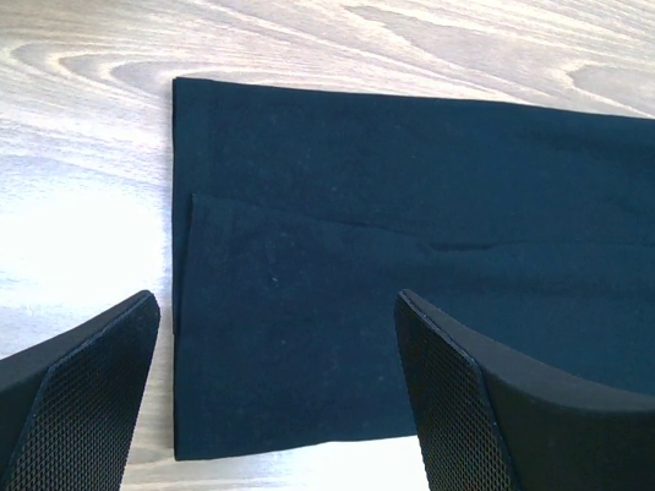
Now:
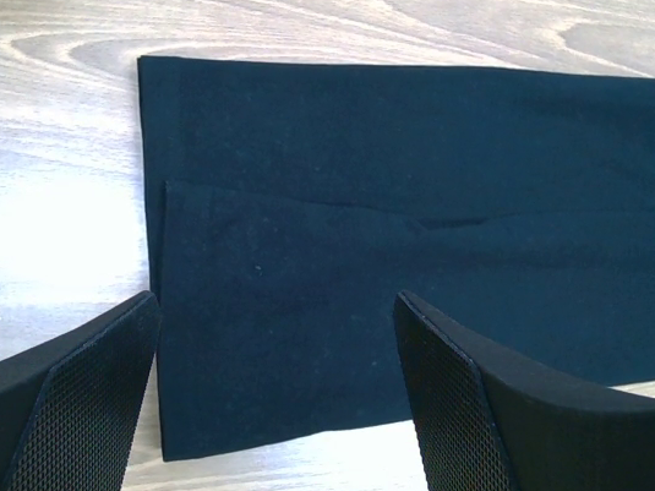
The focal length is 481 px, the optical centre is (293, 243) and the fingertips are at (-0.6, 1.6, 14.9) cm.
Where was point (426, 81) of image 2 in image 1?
[440, 112]
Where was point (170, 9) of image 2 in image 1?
[205, 35]
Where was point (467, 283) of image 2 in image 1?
[473, 305]
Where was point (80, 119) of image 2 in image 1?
[116, 132]
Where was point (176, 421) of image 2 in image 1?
[190, 423]
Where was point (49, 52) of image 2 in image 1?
[92, 70]
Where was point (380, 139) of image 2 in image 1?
[395, 165]
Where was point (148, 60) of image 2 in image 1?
[183, 81]
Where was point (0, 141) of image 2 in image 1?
[43, 149]
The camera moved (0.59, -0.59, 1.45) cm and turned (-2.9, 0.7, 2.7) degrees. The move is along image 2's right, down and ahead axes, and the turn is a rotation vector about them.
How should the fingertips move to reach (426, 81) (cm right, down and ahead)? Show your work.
In image 1: (440, 112)
Lens distortion: small
Without the rotation = (440, 112) rotated by (2.9, -0.7, -2.7) degrees = (429, 79)
Parallax in x = 429 - 426 = 3 px, too small to triangulate
Estimated depth ~ 31.6 cm
Right of the camera = (x - centre x) * depth / focal length = (426 - 293) * 31.6 / 481 = 8.7 cm
Down from the camera = (y - centre y) * depth / focal length = (81 - 243) * 31.6 / 481 = -10.6 cm
From the fingertips = (right, down, depth) - fingertips = (8.7, -10.6, 31.6) - (-0.6, 1.6, 14.9) = (9.3, -12.2, 16.7) cm
If I closed now, would that point be between the fingertips? no
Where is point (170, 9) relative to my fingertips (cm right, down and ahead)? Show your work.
In image 1: (205, 35)
Lens distortion: small
Without the rotation = (205, 35) rotated by (2.9, -0.7, -2.7) degrees = (186, 10)
Parallax in x = 186 - 170 = 16 px
Pixels from centre = 186 - 293 = -107 px
Depth = (focal length * move right - pixels from centre * move ahead) / parallax = (481 * 0.59 - (-107) * 1.45) / 16 = (283.79 - (-155.15)) / 16 = 438.94 / 16 = 27.4 cm
Right of the camera ~ -7.1 cm
Down from the camera ~ -13.5 cm
From the fingertips = (right, down, depth) - fingertips = (-7.1, -13.5, 27.4) - (-0.6, 1.6, 14.9) = (-6.5, -15.1, 12.5) cm
If I closed now, would that point be between the fingertips? no
